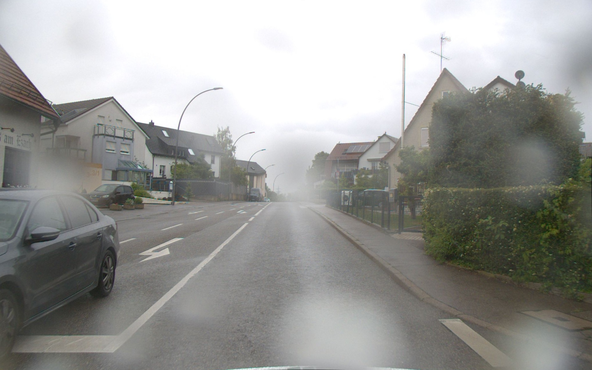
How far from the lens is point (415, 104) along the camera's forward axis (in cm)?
3718

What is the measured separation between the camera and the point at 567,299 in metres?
6.58

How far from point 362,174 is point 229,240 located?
65679 millimetres

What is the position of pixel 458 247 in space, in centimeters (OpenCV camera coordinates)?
(285, 113, 900)

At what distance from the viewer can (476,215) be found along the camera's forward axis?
27.6ft

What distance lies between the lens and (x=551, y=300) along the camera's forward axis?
652 cm

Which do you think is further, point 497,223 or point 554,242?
point 497,223

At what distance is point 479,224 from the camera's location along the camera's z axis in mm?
8322

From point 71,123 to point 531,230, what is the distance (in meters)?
51.9

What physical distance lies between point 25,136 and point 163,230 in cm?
816

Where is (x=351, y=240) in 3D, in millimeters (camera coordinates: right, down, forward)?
(1398, 1532, 13807)

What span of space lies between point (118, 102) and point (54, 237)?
54459mm

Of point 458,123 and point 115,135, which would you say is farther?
point 115,135

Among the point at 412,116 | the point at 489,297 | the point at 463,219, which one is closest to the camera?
the point at 489,297

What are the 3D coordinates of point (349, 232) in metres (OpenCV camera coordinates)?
(1.47, 1.45, 14.98)

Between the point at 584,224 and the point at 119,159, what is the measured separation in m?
53.3

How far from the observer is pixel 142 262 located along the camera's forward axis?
9.87m

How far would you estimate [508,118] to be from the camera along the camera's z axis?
11.5 m

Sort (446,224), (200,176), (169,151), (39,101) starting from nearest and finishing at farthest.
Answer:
(446,224)
(39,101)
(200,176)
(169,151)

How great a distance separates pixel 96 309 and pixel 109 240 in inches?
39.3

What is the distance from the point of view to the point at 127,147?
55.3m

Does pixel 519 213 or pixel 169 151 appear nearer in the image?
pixel 519 213

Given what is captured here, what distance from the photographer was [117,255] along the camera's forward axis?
283 inches
